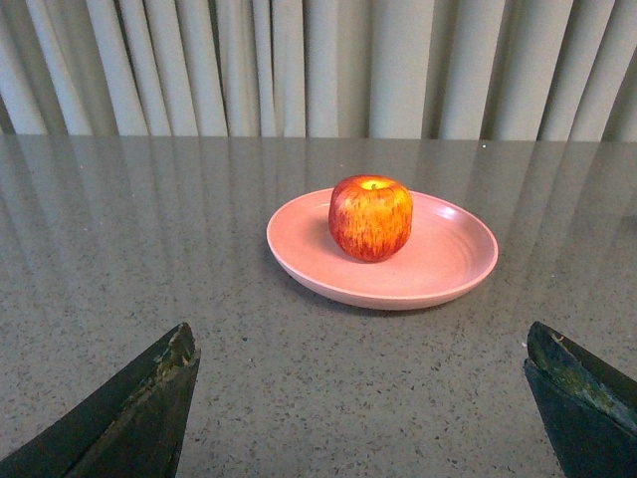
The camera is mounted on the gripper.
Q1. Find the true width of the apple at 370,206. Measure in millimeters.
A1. Edge to edge, the apple at 370,206 spans 67 mm.

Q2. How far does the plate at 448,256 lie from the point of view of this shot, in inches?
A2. The distance from the camera to the plate at 448,256 is 13.6 in.

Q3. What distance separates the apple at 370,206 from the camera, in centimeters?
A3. Looking through the camera, the apple at 370,206 is about 30.5 cm away.

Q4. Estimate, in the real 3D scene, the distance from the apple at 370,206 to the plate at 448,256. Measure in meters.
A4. From the apple at 370,206 to the plate at 448,256 it is 0.093 m.

